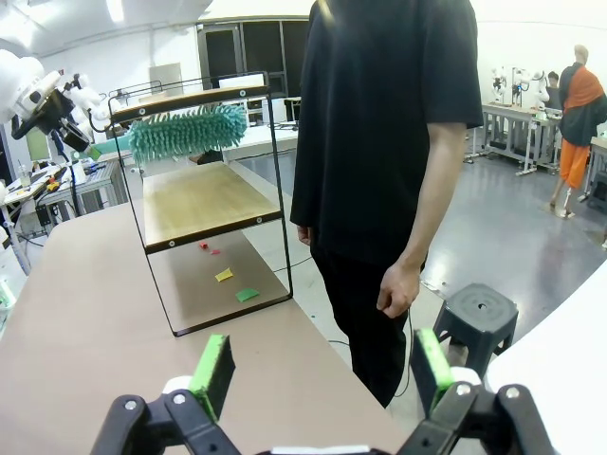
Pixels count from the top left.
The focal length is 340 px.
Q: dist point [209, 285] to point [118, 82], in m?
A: Approximately 5.991 m.
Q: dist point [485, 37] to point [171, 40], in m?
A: Approximately 5.330 m.
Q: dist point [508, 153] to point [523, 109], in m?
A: Approximately 0.645 m.
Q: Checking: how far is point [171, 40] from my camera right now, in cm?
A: I'd say 507.5 cm.
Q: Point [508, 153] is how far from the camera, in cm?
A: 383.6 cm or so.
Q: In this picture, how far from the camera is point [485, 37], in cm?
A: Roughly 420.8 cm.
